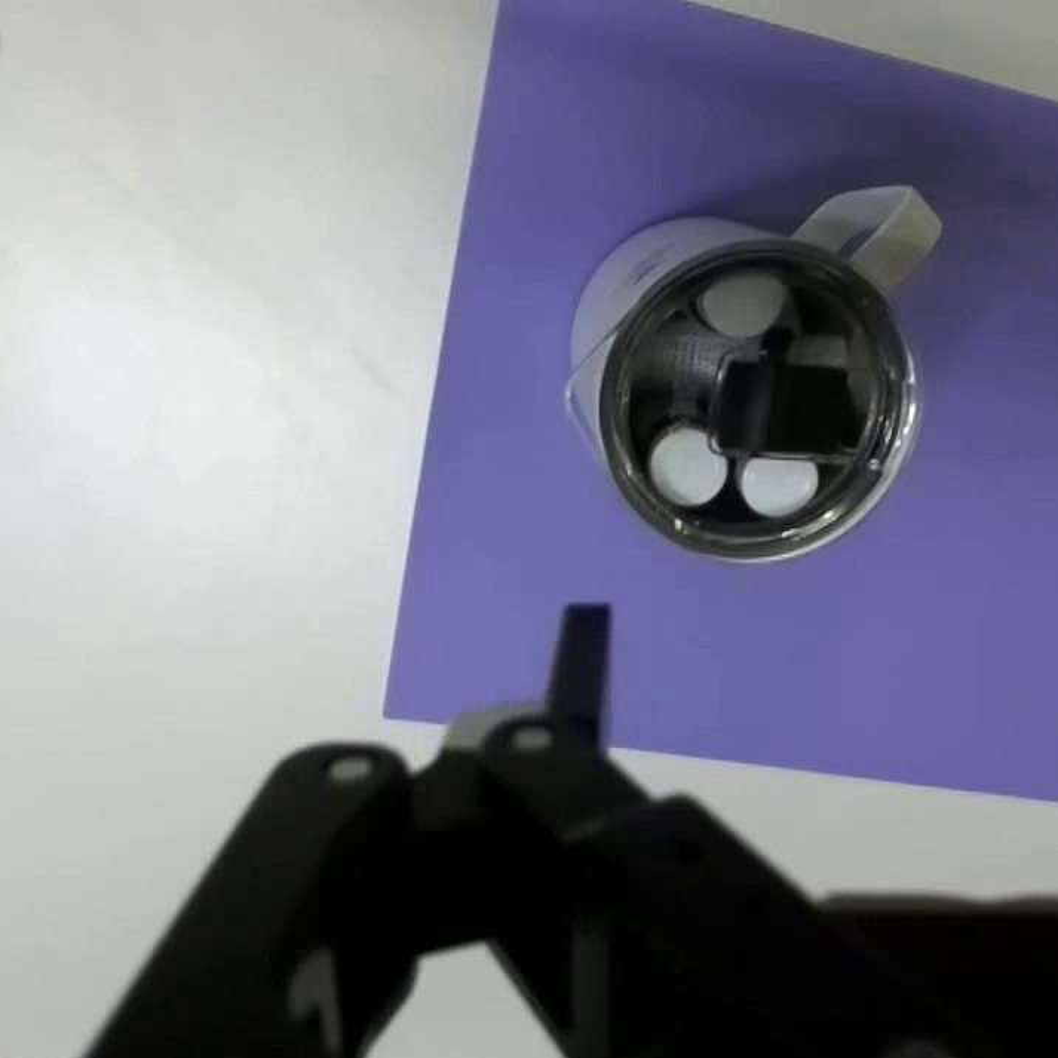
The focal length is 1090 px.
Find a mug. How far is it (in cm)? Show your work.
Pixel: (681, 299)
Edges: (723, 558), (762, 231)
Apparent size = √((762 - 723)² + (558 - 231)²) = 329 px
Physical size ≈ 8.6 cm
Depth = focal length × physical size / apparent size = 1090 × 8.6 / 329 = 28.5 cm
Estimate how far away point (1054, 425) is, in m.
0.401
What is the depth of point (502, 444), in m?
0.373
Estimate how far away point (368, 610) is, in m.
0.388
